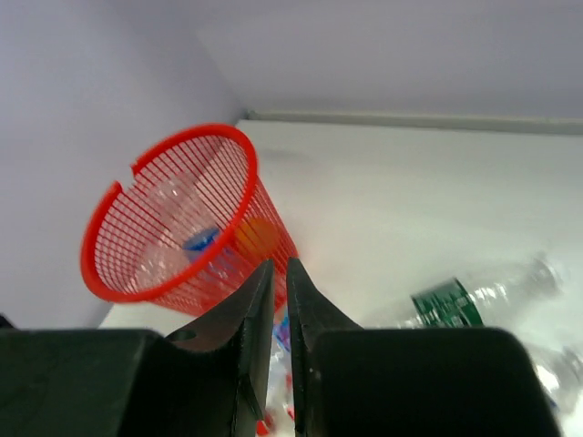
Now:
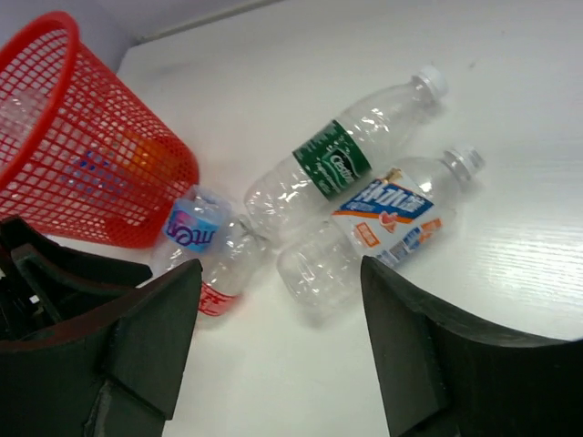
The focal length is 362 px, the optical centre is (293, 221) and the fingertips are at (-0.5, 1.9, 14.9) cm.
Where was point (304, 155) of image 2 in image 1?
[426, 307]
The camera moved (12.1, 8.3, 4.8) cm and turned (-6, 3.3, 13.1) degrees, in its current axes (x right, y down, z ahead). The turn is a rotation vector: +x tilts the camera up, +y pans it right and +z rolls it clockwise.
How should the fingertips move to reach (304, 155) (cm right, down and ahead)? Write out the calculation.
Same point in image 1: (426, 307)
Lens distortion: small
Without the rotation = (426, 307) rotated by (6, -3.3, -13.1) degrees = (412, 238)
Disparity in x = 412 - 304 = 108 px
Pixels from centre = 412 - 293 = 119 px
Depth = (focal length × move right - pixels from centre × move ahead) / disparity = (362 × 12.1 - 119 × 4.8) / 108 = (4380.2 - 571.2) / 108 = 3809 / 108 = 35.3 cm
Right of the camera = (x - centre x) × depth / focal length = (304 - 293) × 35.3 / 362 = 1.1 cm
Down from the camera = (y - centre y) × depth / focal length = (155 - 221) × 35.3 / 362 = -6.4 cm
Offset = (right, down, depth) - fingertips = (1.1, -6.4, 35.3) - (-0.5, 1.9, 14.9) = (1.6, -8.3, 20.4) cm
Between the fingers? no
